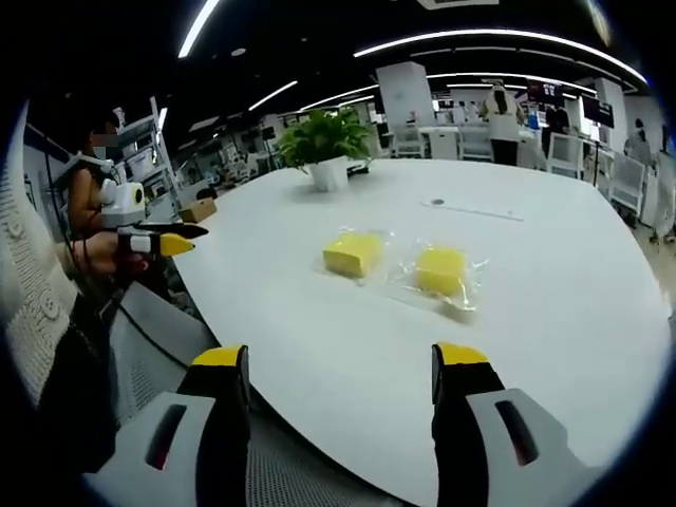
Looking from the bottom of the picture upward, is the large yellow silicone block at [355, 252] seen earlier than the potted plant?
yes
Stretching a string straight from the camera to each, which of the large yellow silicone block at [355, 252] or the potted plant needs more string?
the potted plant
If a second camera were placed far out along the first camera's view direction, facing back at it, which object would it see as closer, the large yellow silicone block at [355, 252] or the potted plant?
the potted plant
